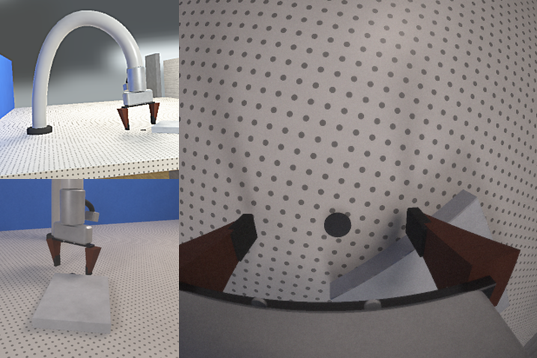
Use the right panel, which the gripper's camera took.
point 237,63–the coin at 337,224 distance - 128 millimetres
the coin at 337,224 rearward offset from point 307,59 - 27 millimetres
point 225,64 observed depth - 103 millimetres
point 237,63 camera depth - 105 millimetres
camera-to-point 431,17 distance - 112 millimetres
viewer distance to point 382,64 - 118 millimetres
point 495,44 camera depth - 121 millimetres
